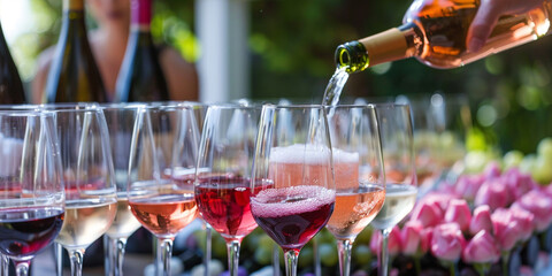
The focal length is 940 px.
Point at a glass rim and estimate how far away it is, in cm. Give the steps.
Position in the image: (294, 106)
Edge pixels: (262, 106), (328, 106)
Apparent span = 328 - 262 = 66 px
Physical span ≈ 6.2 cm
Distance = focal length · physical span / apparent span = 940 · 6.2 / 66 = 88.3 cm
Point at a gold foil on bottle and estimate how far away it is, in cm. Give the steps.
Position in the image: (385, 46)
Edge pixels: (366, 51), (405, 41)
Apparent span = √((405 - 366)² + (51 - 41)²) = 40 px
Physical span ≈ 4.4 cm
Distance = focal length · physical span / apparent span = 940 · 4.4 / 40 = 103.4 cm
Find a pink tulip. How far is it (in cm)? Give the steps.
Position in the image: (506, 229)
Edge pixels: (499, 208), (511, 248)
Apparent span = √((511 - 499)² + (248 - 208)²) = 42 px
Physical span ≈ 5.1 cm
Distance = focal length · physical span / apparent span = 940 · 5.1 / 42 = 114.1 cm
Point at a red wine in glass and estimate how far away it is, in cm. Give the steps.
Position in the image: (293, 213)
Edge pixels: (255, 220), (332, 207)
Apparent span = √((332 - 255)² + (220 - 207)²) = 78 px
Physical span ≈ 7.4 cm
Distance = focal length · physical span / apparent span = 940 · 7.4 / 78 = 89.2 cm
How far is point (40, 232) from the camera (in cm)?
88.8
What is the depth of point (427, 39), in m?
1.09
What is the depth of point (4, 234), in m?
0.88
